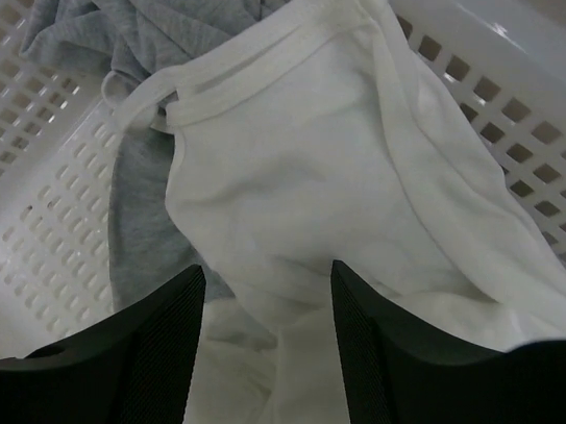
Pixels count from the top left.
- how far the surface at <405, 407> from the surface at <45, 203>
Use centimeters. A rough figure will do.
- They're about 23 centimeters apart.
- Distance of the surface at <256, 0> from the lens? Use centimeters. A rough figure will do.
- I'd estimate 14 centimeters.
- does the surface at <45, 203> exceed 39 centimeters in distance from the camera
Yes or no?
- No.
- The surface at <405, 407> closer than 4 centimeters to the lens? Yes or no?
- No.
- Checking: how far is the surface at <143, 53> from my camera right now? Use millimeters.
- About 156 millimeters from the camera.
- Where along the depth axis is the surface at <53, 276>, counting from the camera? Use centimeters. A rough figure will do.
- The surface at <53, 276> sits about 22 centimeters away.
